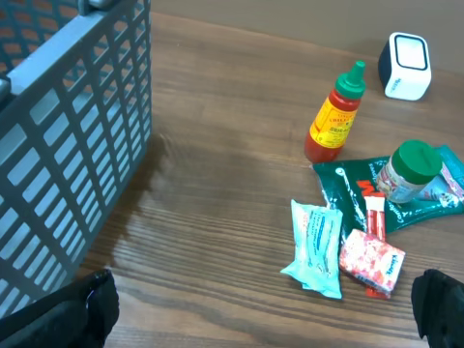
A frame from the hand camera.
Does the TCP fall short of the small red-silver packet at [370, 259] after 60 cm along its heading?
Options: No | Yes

No

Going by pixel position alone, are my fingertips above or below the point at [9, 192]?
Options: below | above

below

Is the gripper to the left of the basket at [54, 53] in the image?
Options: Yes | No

No

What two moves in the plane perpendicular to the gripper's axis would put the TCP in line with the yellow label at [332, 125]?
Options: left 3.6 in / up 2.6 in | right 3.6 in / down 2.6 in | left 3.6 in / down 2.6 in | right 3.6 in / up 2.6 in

right 3.6 in / down 2.6 in

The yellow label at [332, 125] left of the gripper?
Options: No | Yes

No

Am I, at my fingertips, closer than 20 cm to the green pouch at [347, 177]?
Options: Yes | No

No

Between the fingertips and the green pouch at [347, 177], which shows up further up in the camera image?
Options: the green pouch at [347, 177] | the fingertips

the green pouch at [347, 177]

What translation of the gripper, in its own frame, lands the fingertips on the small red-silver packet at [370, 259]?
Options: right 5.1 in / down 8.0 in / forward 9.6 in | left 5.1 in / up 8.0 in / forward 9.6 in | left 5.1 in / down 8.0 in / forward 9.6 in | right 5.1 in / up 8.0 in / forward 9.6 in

right 5.1 in / down 8.0 in / forward 9.6 in

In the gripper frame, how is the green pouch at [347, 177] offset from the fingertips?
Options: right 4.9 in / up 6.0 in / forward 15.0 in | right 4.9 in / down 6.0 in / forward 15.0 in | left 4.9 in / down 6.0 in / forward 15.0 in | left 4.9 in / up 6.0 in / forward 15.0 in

right 4.9 in / down 6.0 in / forward 15.0 in

